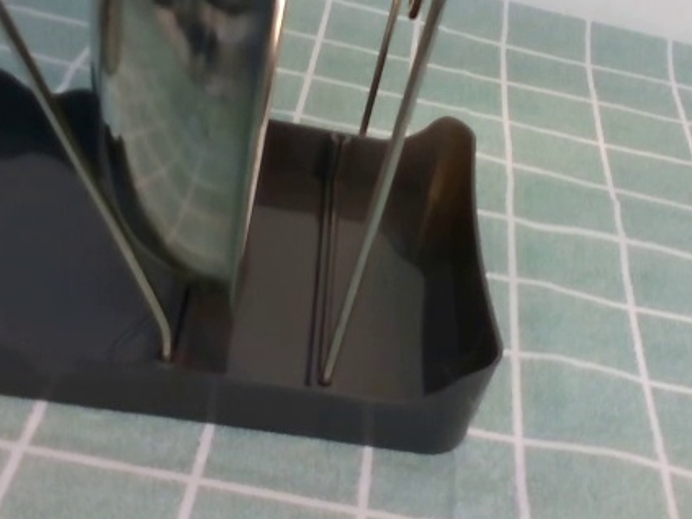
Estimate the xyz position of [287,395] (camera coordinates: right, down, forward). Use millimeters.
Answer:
(-18, 43, 311)

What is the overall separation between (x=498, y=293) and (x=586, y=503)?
0.098 metres

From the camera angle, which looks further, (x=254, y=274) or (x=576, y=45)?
(x=576, y=45)

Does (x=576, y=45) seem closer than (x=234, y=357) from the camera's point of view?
No

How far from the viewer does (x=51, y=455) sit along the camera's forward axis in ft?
0.991

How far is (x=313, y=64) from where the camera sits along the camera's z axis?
49.4 cm

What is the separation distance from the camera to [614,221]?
447mm

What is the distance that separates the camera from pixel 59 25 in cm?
48.0

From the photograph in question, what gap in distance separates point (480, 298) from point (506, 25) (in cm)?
25.6

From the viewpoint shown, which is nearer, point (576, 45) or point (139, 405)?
point (139, 405)

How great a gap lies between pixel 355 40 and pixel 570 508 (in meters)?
0.286

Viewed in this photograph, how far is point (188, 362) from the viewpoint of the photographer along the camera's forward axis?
0.337 meters

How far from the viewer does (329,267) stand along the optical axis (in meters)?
0.387

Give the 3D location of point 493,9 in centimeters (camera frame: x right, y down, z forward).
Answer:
(8.6, -14.6, 57.7)

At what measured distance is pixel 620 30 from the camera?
23.37 inches

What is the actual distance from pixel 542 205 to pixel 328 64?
13.2cm

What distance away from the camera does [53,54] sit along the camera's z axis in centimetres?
46.0

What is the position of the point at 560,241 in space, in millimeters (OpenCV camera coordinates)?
(93, -8, 428)

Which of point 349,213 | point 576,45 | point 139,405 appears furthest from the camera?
point 576,45

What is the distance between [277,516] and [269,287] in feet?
0.324

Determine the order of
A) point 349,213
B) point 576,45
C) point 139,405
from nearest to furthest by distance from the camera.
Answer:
point 139,405 → point 349,213 → point 576,45

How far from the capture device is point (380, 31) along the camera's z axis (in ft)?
1.741

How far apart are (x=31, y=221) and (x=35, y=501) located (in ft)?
0.404
